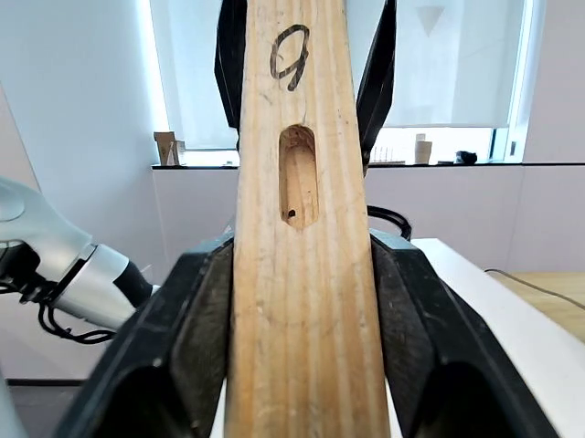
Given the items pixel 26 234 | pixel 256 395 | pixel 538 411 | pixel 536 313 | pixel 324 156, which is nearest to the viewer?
pixel 538 411

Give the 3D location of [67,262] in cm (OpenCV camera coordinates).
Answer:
(-23.2, 3.4, 27.8)

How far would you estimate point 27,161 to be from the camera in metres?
0.856

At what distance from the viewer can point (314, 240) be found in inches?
3.15

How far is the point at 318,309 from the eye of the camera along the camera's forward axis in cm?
7.4

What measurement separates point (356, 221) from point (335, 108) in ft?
0.136

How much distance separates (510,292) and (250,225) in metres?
0.808

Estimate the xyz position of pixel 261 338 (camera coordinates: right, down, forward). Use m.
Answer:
(-0.009, 0.028, 0.072)

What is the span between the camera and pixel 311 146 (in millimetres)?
95

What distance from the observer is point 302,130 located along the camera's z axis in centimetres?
9.4

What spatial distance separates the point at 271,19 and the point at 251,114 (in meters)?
0.042

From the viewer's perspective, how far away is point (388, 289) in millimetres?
70

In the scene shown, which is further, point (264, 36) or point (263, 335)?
point (264, 36)

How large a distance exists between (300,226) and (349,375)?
4.3 centimetres

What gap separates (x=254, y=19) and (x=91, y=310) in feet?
1.019

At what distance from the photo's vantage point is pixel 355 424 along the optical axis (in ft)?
0.218

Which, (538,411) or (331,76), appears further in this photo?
(331,76)

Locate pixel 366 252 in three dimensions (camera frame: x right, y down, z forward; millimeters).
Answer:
(19, 7, 79)

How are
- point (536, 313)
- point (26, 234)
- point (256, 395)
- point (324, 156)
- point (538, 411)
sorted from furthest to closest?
point (536, 313)
point (26, 234)
point (324, 156)
point (256, 395)
point (538, 411)

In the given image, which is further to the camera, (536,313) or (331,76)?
(536,313)

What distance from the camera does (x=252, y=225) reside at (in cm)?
8.1

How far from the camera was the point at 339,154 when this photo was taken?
0.089m
